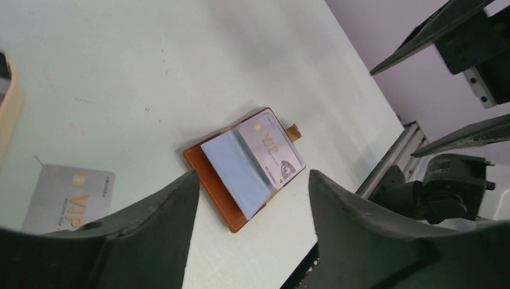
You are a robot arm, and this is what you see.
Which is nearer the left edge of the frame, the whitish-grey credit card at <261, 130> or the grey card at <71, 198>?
The grey card.
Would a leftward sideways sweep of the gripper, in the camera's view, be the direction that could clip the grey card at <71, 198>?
Yes.
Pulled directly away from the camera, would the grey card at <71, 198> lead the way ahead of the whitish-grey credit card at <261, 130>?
No.
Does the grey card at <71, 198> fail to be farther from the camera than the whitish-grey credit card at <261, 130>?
Yes.
